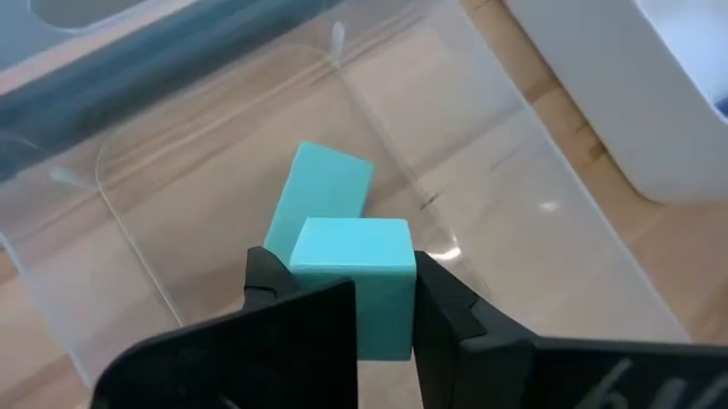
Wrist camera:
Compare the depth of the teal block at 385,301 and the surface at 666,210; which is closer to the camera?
the teal block at 385,301

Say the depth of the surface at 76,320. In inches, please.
5.8 in

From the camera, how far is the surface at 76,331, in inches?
5.8 in

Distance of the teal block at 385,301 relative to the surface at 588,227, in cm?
14.2 cm

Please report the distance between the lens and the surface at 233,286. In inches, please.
6.2 in

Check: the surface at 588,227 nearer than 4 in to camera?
nope

